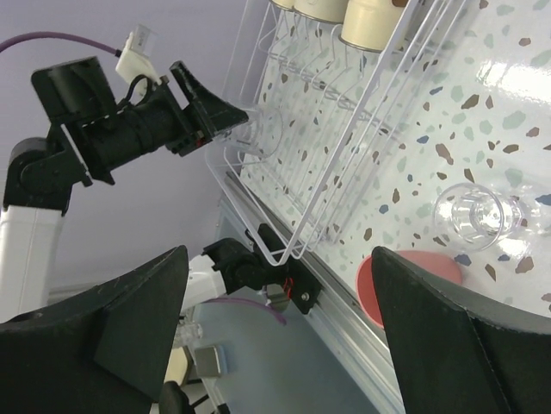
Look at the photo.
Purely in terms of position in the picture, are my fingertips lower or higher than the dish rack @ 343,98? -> lower
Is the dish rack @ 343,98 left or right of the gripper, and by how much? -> right 9 centimeters
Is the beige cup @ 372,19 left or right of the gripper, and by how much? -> right 10 centimeters
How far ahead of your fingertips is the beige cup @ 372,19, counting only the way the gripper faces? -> about 30 centimeters
